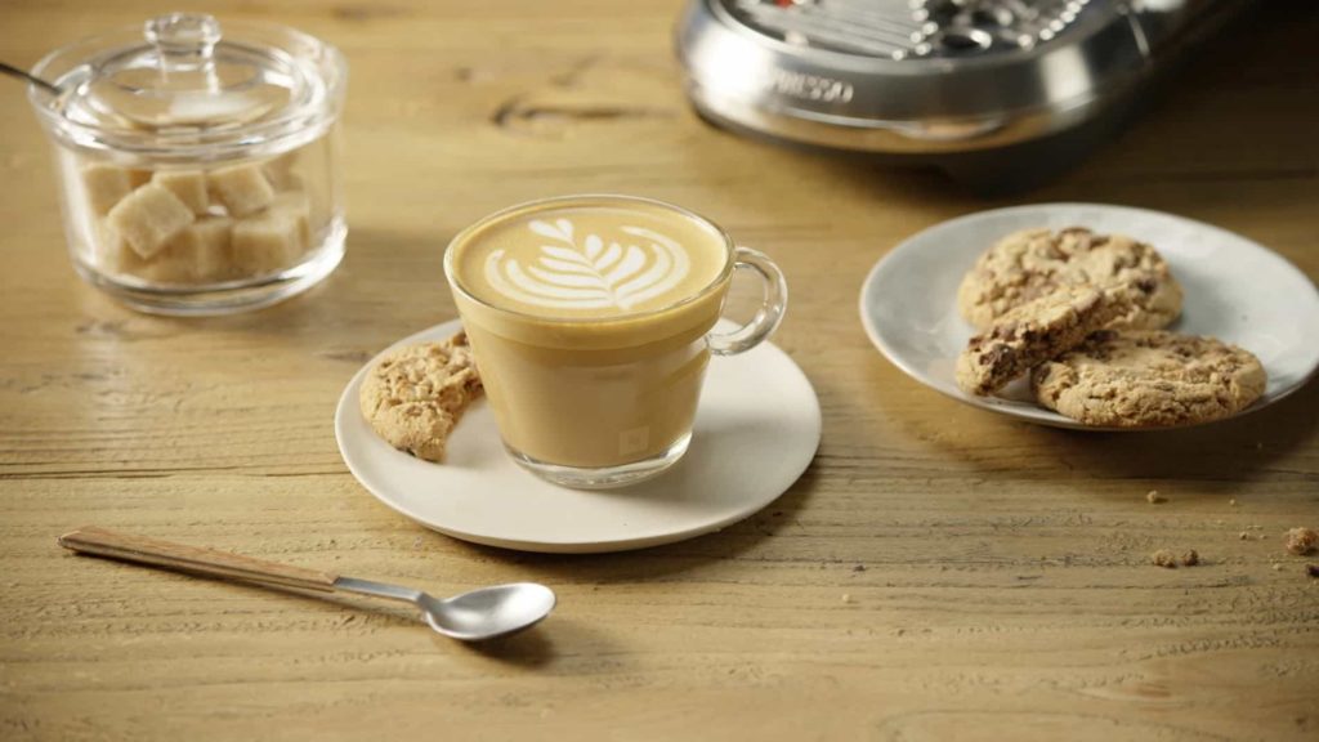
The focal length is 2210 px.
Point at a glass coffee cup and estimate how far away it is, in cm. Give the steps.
Location: (600, 327)
Edge pixels: (487, 393), (749, 249)
Span in the image = √((749 - 487)² + (393 - 249)²) = 299 px
Physical span ≈ 9.1 cm
Depth = focal length · physical span / span in the image = 2210 · 9.1 / 299 = 67.3 cm
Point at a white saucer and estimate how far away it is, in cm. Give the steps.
Location: (636, 515)
Edge pixels: (371, 491), (818, 443)
Span in the image = √((818 - 371)² + (491 - 443)²) = 450 px
Physical span ≈ 13.8 cm
Depth = focal length · physical span / span in the image = 2210 · 13.8 / 450 = 67.8 cm
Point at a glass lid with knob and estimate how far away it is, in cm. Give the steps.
Location: (191, 90)
Edge pixels: (31, 95), (341, 85)
Span in the image = √((341 - 31)² + (95 - 85)²) = 310 px
Physical span ≈ 11.2 cm
Depth = focal length · physical span / span in the image = 2210 · 11.2 / 310 = 79.8 cm
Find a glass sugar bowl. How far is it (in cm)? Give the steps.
Location: (199, 161)
Edge pixels: (45, 58), (340, 256)
Span in the image = √((340 - 45)² + (256 - 58)²) = 355 px
Physical span ≈ 12.7 cm
Depth = focal length · physical span / span in the image = 2210 · 12.7 / 355 = 79.1 cm
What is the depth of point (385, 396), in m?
0.70
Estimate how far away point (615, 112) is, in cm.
97.6
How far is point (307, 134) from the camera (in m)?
0.79
